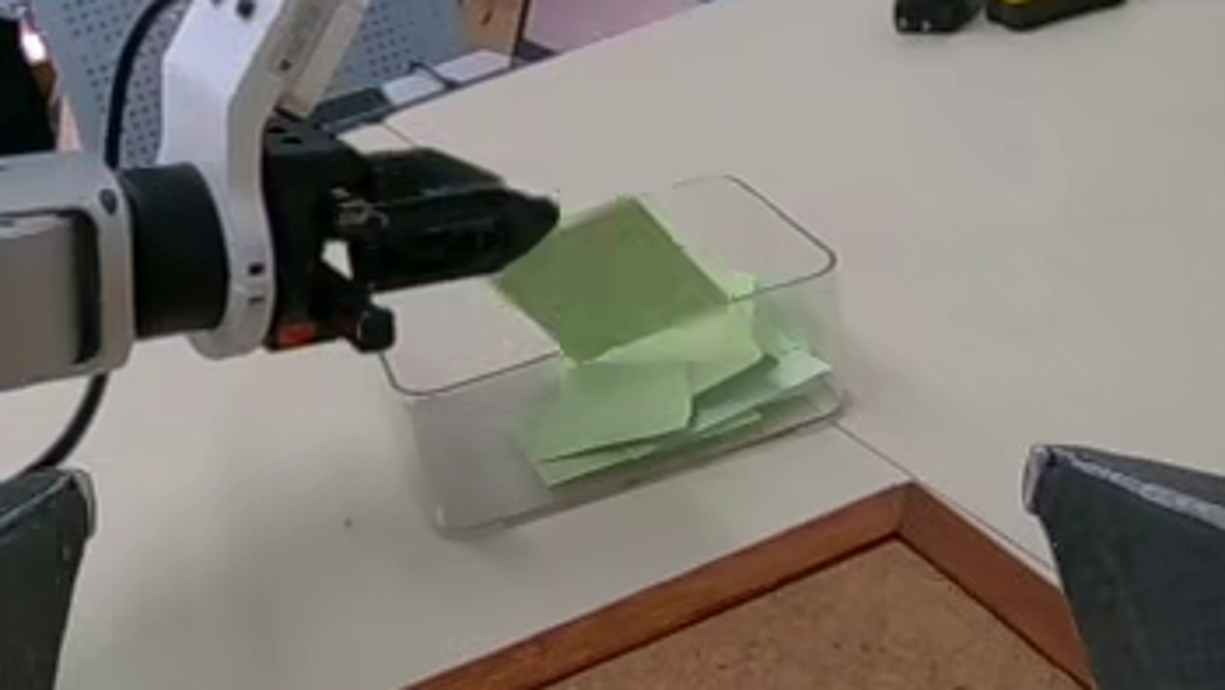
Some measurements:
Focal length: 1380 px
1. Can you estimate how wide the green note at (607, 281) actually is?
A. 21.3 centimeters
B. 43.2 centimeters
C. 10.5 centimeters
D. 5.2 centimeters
D
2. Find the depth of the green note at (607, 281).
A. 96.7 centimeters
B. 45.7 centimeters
B
